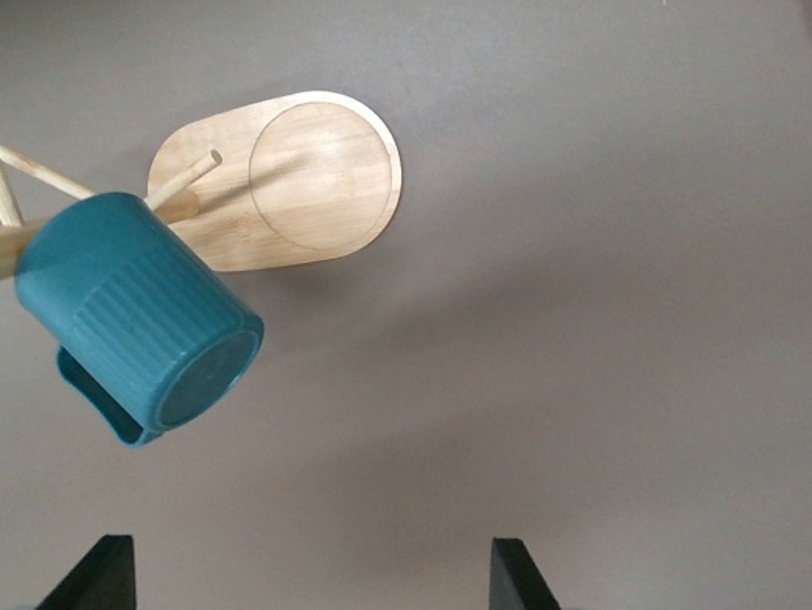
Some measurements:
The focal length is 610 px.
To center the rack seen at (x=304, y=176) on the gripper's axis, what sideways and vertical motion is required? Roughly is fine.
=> 3 centimeters to the left / 15 centimeters up
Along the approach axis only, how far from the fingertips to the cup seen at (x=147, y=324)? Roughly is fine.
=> 11 centimeters
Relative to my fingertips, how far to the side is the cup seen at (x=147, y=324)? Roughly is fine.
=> 8 centimeters to the left
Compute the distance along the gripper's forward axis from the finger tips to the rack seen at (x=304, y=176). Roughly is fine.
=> 35 centimeters
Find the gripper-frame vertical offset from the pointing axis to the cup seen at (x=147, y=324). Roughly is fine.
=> 5 centimeters up
